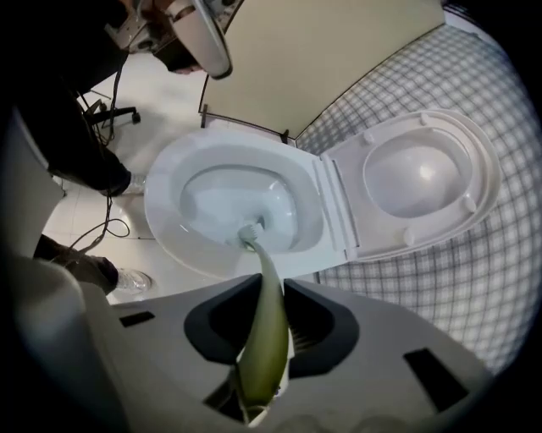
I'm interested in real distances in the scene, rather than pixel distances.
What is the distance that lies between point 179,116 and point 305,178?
926 mm

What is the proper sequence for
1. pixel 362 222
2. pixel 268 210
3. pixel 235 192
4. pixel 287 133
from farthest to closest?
1. pixel 287 133
2. pixel 268 210
3. pixel 235 192
4. pixel 362 222

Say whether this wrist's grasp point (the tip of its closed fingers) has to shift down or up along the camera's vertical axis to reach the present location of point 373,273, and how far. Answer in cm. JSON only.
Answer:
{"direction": "down", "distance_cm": 22.7}

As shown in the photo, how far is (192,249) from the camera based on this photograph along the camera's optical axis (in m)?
0.16

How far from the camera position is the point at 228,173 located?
0.38 metres

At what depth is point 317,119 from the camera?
0.90 meters

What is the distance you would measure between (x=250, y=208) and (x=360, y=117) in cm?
83.1

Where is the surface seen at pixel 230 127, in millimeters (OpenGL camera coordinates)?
(-301, 641, -801)

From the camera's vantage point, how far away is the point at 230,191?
423 mm

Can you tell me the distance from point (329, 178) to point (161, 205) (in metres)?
0.43

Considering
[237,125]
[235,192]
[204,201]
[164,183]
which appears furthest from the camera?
[237,125]

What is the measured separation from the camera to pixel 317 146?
0.85 meters

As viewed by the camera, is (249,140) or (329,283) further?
(329,283)

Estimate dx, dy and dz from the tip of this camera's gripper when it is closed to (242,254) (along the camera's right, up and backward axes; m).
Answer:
(-0.038, -0.008, -0.083)

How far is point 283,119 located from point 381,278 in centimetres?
124.5

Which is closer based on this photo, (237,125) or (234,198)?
(234,198)

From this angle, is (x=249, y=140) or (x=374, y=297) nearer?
(x=249, y=140)

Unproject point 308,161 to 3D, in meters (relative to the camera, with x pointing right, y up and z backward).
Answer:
(0.121, 0.177, -0.392)

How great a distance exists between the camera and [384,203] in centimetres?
30.5

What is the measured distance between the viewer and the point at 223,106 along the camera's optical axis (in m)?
0.70

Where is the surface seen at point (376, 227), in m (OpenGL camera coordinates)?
(0.283, -0.034, -0.289)

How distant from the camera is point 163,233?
0.15 metres

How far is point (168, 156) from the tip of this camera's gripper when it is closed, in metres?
0.24

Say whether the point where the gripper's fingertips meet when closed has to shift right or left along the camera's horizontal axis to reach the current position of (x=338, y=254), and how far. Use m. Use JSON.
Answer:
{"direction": "right", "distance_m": 0.194}

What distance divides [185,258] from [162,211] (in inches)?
3.04

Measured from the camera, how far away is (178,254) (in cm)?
15.0

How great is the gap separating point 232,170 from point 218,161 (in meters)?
0.10
